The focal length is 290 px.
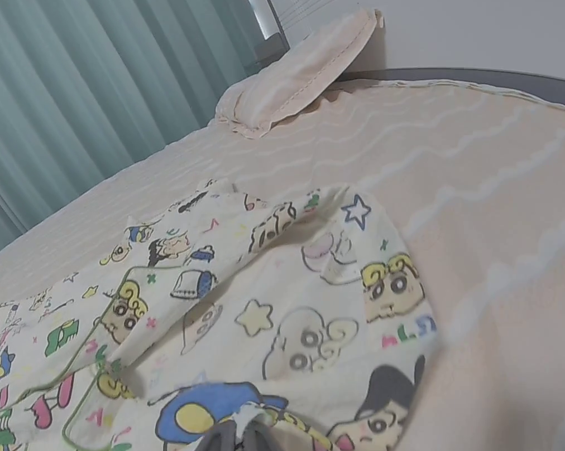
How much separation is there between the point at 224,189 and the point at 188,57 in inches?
54.15

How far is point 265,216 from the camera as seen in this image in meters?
0.224

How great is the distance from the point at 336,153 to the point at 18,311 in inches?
19.60

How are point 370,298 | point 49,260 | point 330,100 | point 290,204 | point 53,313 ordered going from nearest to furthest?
point 370,298, point 290,204, point 53,313, point 49,260, point 330,100

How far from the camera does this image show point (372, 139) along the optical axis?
0.361m

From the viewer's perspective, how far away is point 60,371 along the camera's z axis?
15.0 cm

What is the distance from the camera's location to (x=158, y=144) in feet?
4.763

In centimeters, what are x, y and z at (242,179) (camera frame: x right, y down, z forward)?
(-5.3, -6.3, 39.4)

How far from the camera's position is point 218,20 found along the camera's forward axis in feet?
4.463

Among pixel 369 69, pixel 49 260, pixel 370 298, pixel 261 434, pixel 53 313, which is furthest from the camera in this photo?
pixel 369 69

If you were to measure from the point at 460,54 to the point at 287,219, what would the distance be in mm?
528

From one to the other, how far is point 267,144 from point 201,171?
0.128 metres

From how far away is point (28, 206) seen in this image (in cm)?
127.3

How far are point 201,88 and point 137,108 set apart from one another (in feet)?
1.158

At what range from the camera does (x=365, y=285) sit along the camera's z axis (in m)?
0.157

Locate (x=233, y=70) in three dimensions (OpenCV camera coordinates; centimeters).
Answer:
(-23.8, -85.2, 149.6)

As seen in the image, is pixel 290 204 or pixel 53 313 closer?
pixel 290 204

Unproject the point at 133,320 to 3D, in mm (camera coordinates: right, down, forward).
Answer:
(-109, 69, 185)

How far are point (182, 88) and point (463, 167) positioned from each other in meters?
1.499

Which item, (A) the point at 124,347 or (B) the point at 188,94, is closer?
(A) the point at 124,347

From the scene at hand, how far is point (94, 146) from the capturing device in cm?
132.7

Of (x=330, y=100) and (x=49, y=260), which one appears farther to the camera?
(x=330, y=100)

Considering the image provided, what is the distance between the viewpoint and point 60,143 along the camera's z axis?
1.244 metres
